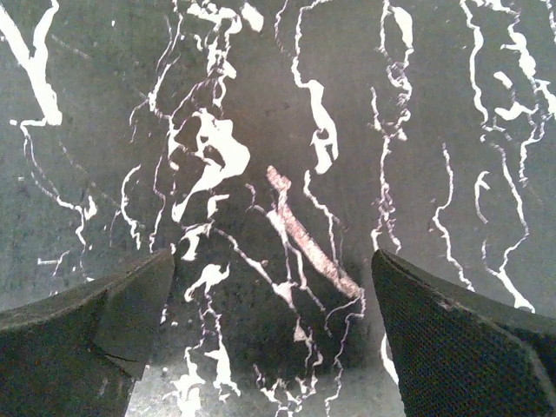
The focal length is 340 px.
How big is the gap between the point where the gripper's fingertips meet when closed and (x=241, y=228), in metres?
0.023

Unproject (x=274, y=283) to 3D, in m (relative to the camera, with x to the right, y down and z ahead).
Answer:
(-0.002, 0.033, 0.157)

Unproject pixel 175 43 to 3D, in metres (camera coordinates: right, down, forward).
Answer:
(-0.055, -0.091, 0.182)

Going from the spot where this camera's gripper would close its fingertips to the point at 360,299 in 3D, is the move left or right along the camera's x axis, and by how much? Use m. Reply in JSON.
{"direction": "right", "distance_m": 0.041}

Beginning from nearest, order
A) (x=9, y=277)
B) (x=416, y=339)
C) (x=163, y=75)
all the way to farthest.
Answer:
(x=416, y=339) → (x=9, y=277) → (x=163, y=75)

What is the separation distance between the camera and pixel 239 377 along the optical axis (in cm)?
14.7

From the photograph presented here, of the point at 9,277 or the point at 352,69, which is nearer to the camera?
the point at 9,277

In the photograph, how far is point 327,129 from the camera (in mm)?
177

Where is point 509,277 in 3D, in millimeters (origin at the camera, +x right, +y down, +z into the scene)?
(114, 32, 167)

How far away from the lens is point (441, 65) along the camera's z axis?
19.3 centimetres

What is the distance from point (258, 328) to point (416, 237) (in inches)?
3.47

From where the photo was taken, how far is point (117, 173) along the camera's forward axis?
0.536 feet

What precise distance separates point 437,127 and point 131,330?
17.4cm

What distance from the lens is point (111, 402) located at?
0.095 m

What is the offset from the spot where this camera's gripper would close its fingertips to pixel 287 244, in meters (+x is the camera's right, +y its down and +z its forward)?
(0.007, -0.004, 0.013)

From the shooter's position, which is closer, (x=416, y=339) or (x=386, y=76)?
(x=416, y=339)

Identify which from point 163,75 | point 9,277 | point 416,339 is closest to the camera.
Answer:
point 416,339

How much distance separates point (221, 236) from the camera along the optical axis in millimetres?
160

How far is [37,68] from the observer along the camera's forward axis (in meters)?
0.173

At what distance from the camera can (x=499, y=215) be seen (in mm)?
174

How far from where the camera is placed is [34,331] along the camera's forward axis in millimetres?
64

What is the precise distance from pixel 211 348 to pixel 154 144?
101 millimetres

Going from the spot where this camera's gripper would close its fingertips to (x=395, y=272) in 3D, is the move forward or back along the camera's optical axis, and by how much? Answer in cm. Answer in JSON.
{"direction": "back", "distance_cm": 2.7}

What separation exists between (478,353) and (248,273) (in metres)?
0.102

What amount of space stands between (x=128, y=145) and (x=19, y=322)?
0.116 m

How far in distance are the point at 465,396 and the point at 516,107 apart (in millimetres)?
177

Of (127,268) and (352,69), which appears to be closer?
(127,268)
